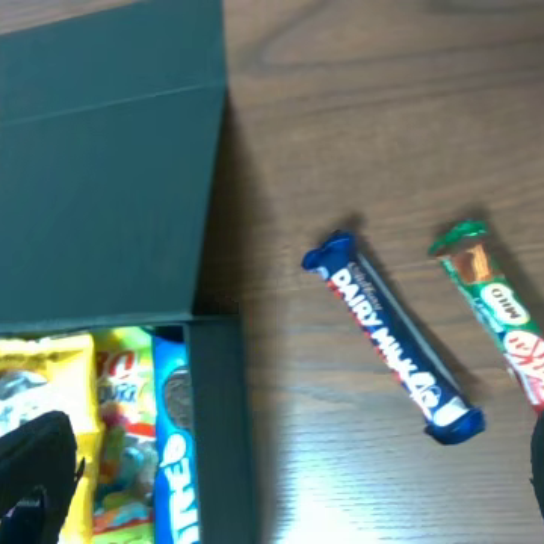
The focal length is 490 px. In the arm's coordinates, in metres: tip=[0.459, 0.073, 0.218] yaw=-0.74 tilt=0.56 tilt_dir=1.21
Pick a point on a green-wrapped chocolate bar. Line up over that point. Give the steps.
Green-wrapped chocolate bar: at (460, 250)
Where the gripper would land: (377, 356)
Offset right in the picture ≈ 0.050 m
Offset up in the picture ≈ 0.066 m
Picture right, in the arm's axes = (cos(yaw), sin(yaw)) = (cos(-0.74), sin(-0.74)) = (0.738, -0.674)
Picture up, in the arm's axes = (-sin(yaw), cos(yaw)) = (0.674, 0.738)
Move = offset right * picture right + offset up * picture up = 0.050 * (0.738, -0.674) + 0.066 * (0.674, 0.738) = (0.081, 0.015) m
Goal = tip + move = (0.459, 0.073) + (0.081, 0.015) = (0.540, 0.088) m
Length of the move = sqrt(0.081^2 + 0.015^2) = 0.082 m
Lined up to begin with (within 0.02 m)? 0.082 >= 0.02, so no
